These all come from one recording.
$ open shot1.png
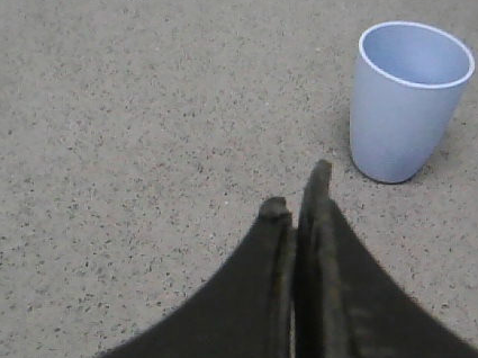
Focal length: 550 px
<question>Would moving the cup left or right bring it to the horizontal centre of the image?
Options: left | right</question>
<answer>left</answer>
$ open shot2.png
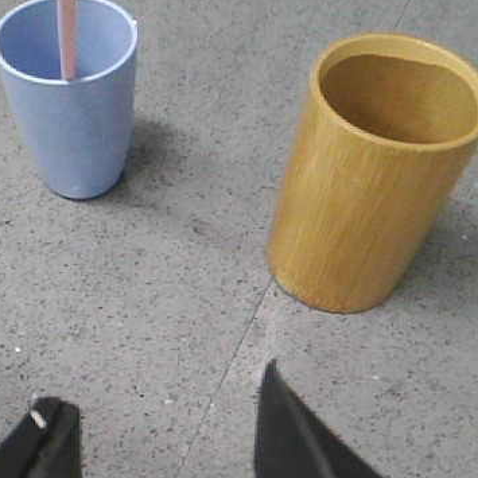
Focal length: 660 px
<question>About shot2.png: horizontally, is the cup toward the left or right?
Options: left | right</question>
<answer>left</answer>
